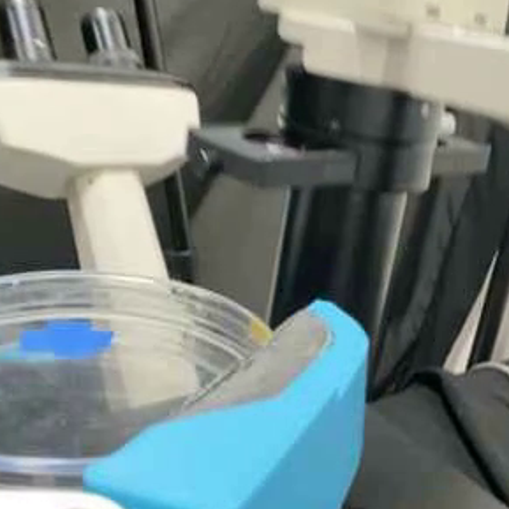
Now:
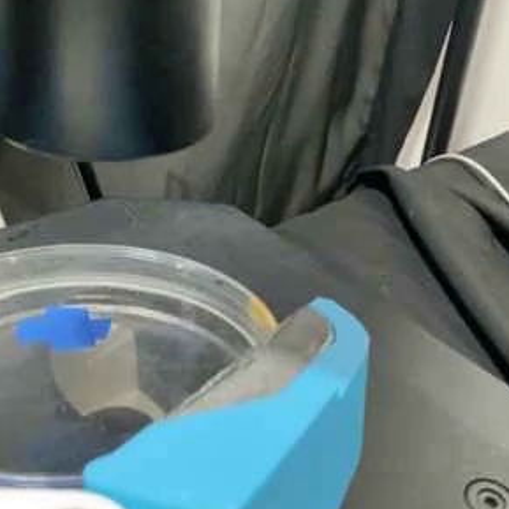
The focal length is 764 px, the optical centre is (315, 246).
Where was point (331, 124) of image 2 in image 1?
[389, 328]
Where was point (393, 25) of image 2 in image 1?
[447, 250]
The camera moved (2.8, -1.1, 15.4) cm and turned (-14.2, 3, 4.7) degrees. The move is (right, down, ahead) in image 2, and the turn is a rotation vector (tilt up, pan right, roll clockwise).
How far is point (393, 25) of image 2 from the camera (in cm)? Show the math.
Match in image 1: (447, 250)
Lens distortion: small
With the camera's turn undone = (447, 250) rotated by (14.2, -3, -4.7) degrees = (401, 48)
Parallax in y = 48 − 25 = 23 px
Pixels from centre = 48 − 246 = -198 px
Depth = (focal length × move down − pixels from centre × move ahead) / parallax = (764 × (-1.1) − (-198) × 15.4) / 23 = (-840.4 − (-3049.2)) / 23 = 2208.8 / 23 = 96.0 cm
